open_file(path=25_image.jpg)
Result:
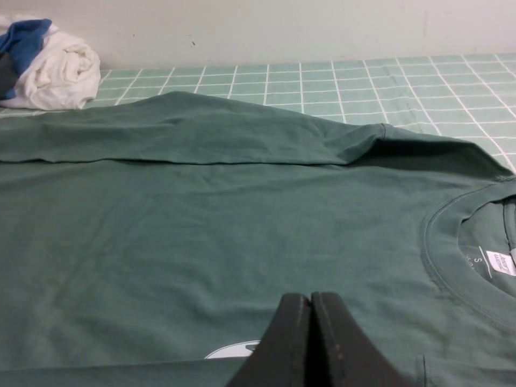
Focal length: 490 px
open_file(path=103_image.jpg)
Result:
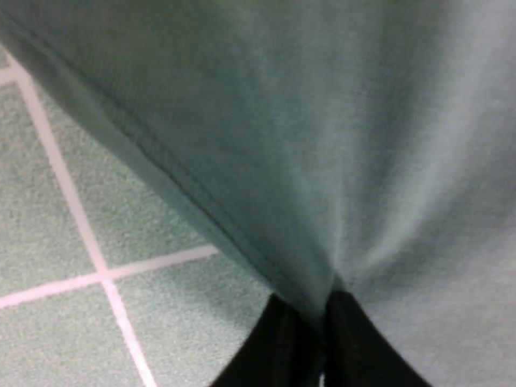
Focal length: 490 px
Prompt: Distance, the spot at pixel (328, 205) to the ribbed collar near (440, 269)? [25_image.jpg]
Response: It comes to 12 centimetres.

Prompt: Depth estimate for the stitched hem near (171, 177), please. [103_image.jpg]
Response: Somewhere near 11 centimetres.

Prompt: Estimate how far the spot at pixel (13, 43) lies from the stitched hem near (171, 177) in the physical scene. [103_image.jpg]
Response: Somewhere around 4 centimetres.

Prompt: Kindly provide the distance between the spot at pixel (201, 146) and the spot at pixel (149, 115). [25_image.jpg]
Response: Straight line: 11 centimetres.

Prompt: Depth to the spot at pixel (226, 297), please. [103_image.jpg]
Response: Depth: 13 centimetres.

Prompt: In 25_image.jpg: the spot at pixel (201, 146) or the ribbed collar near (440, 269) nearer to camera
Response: The ribbed collar near (440, 269), by the look of it.

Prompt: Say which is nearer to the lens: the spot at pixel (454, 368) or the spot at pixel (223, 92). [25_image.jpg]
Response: the spot at pixel (454, 368)

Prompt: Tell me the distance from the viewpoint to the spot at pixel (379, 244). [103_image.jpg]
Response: 13 centimetres, roughly.

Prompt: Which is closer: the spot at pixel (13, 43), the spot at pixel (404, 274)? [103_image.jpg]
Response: The spot at pixel (13, 43).

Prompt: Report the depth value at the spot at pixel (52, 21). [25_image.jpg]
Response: Roughly 75 centimetres from the viewpoint.

